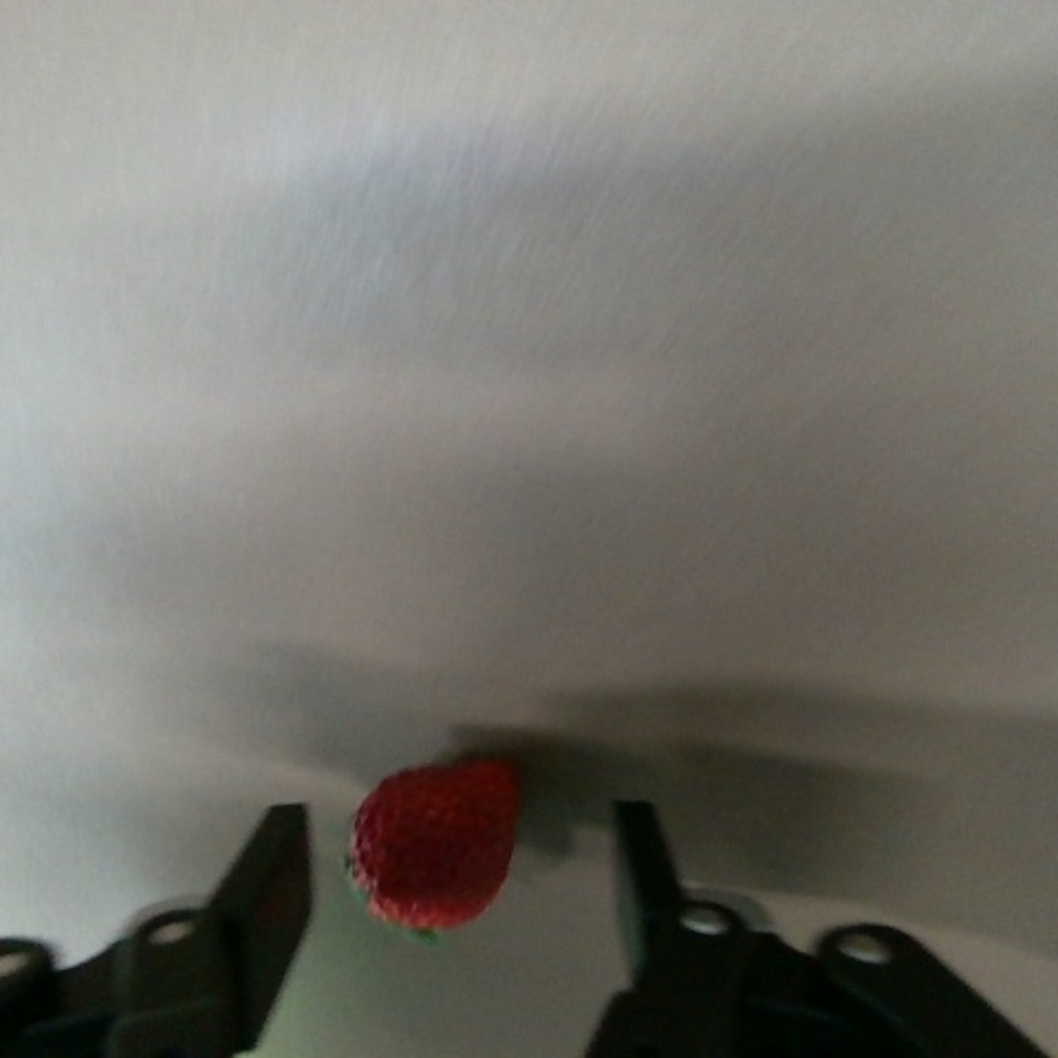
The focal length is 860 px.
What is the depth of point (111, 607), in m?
0.214
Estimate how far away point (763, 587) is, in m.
0.127
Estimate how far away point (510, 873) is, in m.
0.181
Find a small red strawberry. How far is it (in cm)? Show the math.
Pixel: (435, 827)
Opposite edges: (434, 765), (434, 931)
Span in pixels = 931 - 765 = 166 px
Real span ~ 2.9 cm
Depth = focal length * real span / span in pixels = 860 * 2.9 / 166 = 15.0 cm
